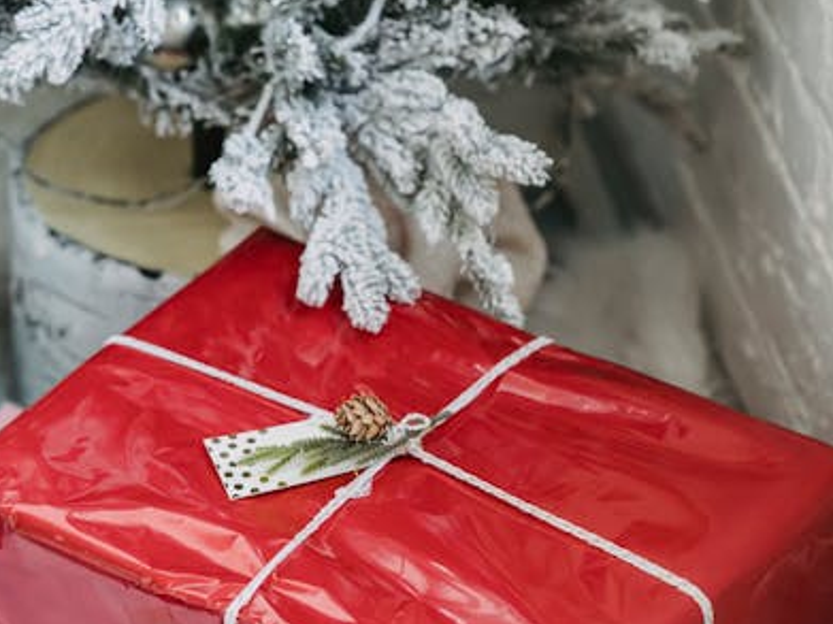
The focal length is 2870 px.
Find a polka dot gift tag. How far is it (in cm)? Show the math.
Pixel: (292, 454)
Endpoints: (216, 465), (403, 439)
Size in pixels = √((403 - 216)² + (465 - 439)²) = 189 px
Physical size ≈ 10.5 cm
Distance from the camera = focal length · physical size / size in pixels = 2870 · 10.5 / 189 = 159.4 cm
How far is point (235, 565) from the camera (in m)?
1.529
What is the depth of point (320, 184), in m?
1.762
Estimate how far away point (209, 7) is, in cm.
187.2
